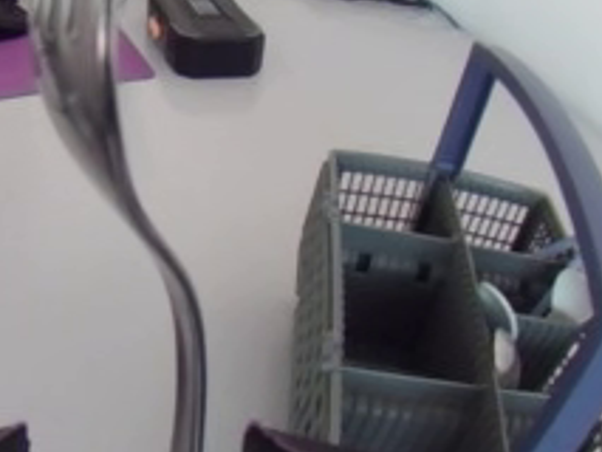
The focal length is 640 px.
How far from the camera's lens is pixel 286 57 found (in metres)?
0.781

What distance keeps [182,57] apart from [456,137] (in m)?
0.399

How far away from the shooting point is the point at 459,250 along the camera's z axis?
13.59 inches

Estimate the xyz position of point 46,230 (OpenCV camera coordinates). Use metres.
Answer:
(-0.191, 0.002, 0.459)

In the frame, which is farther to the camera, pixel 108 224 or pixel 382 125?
pixel 382 125

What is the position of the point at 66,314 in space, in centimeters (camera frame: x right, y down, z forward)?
(-15.3, 5.8, 39.9)

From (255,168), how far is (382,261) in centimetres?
24.1

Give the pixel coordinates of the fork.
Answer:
(187, 408)

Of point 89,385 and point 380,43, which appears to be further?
point 380,43

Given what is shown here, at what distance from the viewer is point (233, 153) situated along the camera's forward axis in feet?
1.921

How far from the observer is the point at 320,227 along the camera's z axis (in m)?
0.354

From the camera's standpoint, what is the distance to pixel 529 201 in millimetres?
401

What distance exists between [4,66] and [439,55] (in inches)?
22.87

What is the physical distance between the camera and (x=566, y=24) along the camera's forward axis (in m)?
0.832

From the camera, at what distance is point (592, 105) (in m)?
0.825

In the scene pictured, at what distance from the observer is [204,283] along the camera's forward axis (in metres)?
0.446

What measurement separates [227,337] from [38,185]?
0.717 feet
